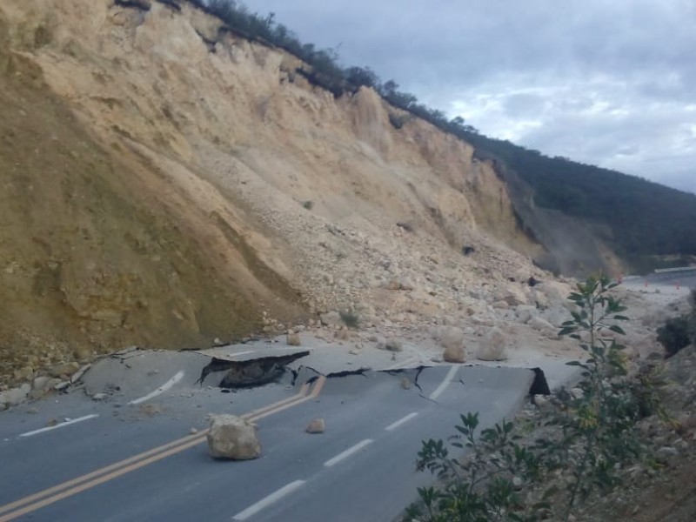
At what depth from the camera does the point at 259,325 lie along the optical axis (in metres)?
14.7

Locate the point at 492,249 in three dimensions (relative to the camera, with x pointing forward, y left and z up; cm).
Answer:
(3058, -585, 47)

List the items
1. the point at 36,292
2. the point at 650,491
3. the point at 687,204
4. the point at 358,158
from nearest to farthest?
the point at 650,491 → the point at 36,292 → the point at 358,158 → the point at 687,204

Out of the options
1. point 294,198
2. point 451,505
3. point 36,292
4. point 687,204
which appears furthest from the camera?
point 687,204

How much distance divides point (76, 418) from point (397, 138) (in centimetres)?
2492

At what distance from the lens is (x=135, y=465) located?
697 centimetres

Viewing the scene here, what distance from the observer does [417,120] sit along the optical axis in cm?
3372

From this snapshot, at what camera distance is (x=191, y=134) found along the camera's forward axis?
68.8ft

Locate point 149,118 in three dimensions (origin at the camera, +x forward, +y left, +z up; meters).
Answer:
(18.55, 4.87, 3.49)

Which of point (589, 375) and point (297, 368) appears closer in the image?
point (589, 375)

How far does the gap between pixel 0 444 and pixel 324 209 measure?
52.9 ft

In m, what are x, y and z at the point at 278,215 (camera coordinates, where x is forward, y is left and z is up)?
(19.73, 1.80, 1.19)

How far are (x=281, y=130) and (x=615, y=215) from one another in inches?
1474

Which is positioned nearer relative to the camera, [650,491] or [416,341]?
[650,491]

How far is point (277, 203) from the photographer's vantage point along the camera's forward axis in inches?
802

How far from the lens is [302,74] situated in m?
27.4

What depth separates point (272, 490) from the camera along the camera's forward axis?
6.44 metres

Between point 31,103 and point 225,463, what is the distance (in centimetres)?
1038

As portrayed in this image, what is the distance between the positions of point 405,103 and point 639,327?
19312 millimetres

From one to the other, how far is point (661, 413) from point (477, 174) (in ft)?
109

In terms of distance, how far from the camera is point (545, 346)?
15.6 m

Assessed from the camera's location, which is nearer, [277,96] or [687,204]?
[277,96]

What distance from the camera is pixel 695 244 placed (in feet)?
177
